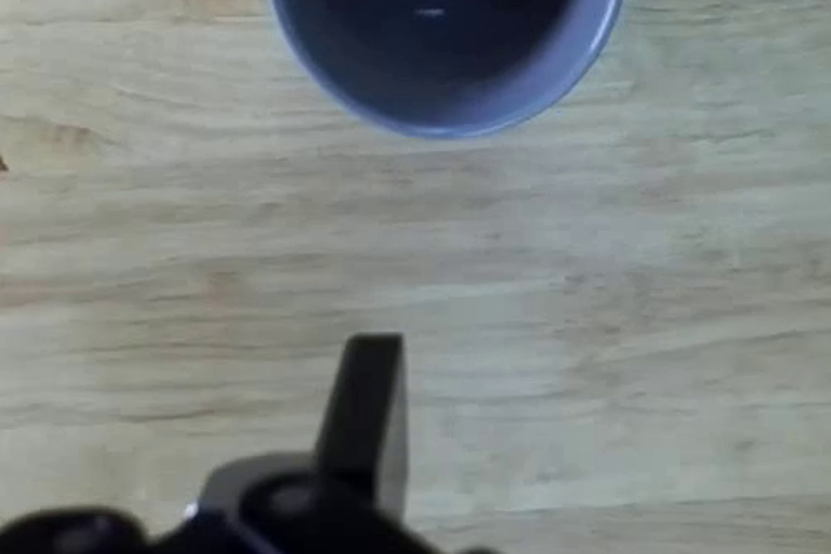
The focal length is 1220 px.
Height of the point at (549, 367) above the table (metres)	0.000
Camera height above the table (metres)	0.413
